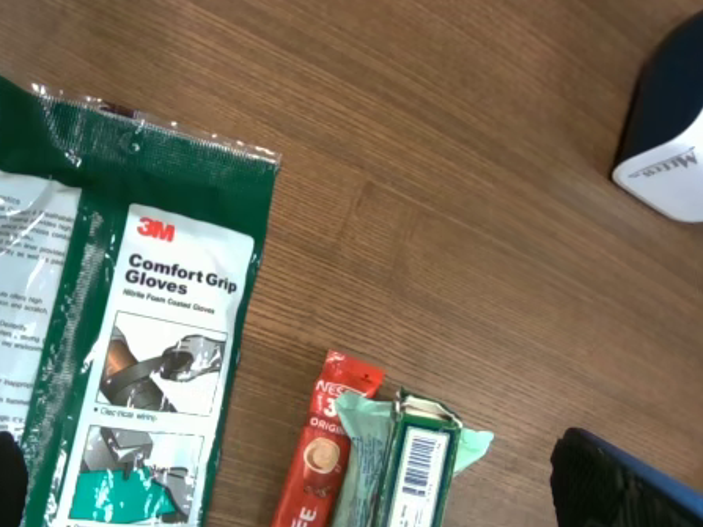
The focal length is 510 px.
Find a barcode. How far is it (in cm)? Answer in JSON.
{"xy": [422, 445], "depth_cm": 20.1}
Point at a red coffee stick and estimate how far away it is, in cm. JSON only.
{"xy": [348, 375], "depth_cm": 25.5}
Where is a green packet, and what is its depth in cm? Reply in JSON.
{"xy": [90, 249], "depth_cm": 21.2}
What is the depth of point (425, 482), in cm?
20.1
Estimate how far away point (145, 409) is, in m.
0.215
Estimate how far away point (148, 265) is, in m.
0.219
